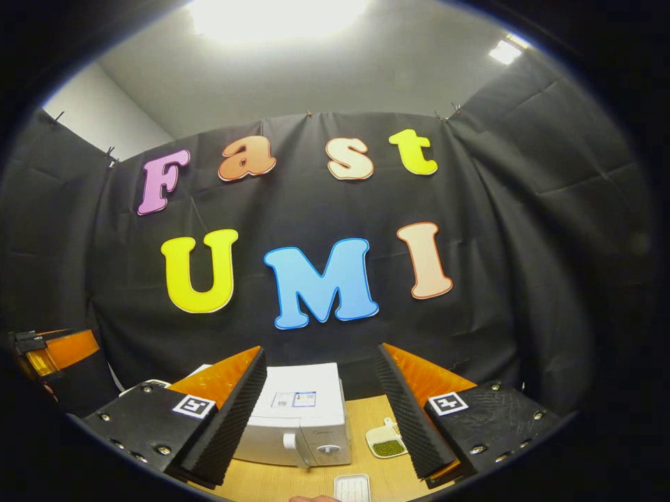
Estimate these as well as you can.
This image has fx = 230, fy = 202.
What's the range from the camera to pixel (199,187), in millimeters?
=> 688 millimeters
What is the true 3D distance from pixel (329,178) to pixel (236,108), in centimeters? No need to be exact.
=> 156 centimeters
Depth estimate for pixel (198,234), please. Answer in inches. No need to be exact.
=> 26 inches
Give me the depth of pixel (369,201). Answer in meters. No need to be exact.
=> 0.77 meters
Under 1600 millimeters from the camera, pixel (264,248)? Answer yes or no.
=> yes
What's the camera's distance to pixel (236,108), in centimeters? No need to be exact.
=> 143 centimeters
